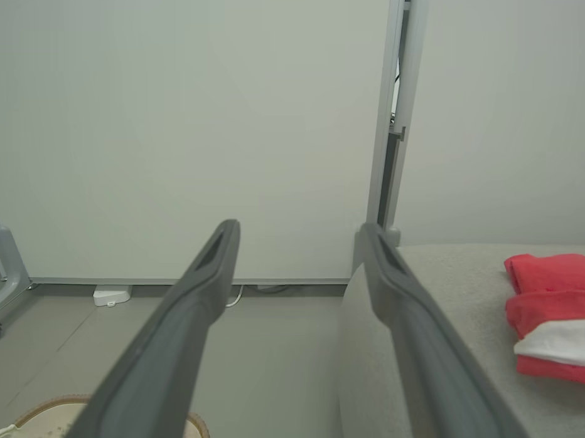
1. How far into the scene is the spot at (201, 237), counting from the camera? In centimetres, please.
83 centimetres
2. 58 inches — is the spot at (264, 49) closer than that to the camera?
yes
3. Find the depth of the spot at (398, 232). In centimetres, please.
81 centimetres
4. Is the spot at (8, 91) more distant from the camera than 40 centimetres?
yes
